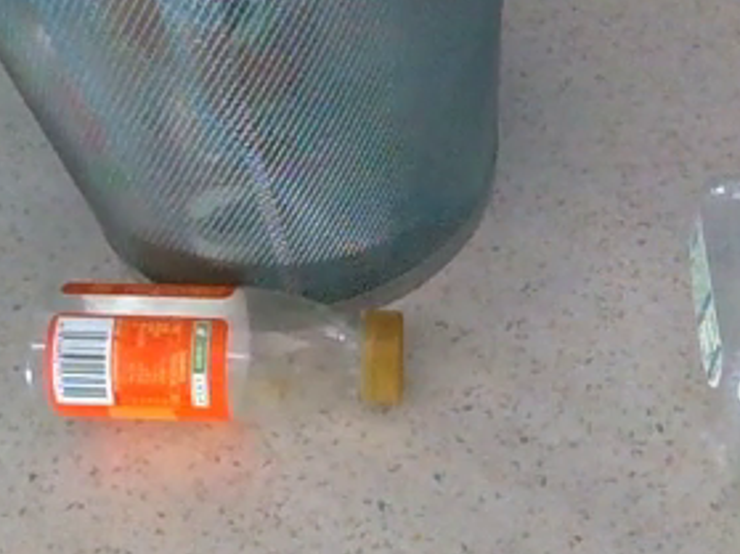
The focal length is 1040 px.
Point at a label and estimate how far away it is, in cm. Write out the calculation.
Location: (115, 364)
Opposite edges: (49, 368), (226, 368)
Size in pixels = 226 − 49 = 177 px
Physical size ≈ 7.3 cm
Depth = focal length × physical size / size in pixels = 1040 × 7.3 / 177 = 42.9 cm
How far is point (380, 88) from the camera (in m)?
0.39
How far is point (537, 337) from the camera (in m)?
0.48
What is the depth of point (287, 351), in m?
0.46
